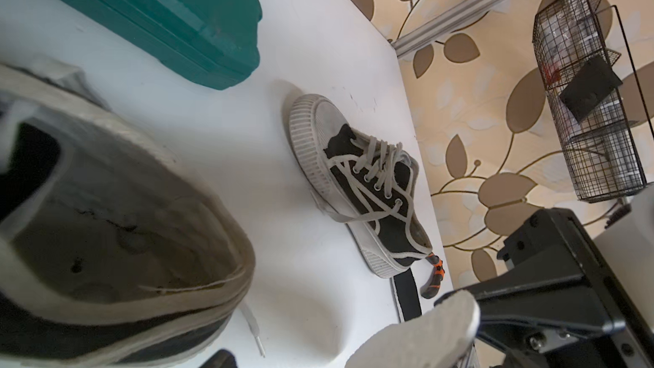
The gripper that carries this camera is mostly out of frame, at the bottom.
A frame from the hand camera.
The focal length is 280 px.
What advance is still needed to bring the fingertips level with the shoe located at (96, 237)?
0.050 meters
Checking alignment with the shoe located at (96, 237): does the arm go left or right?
left
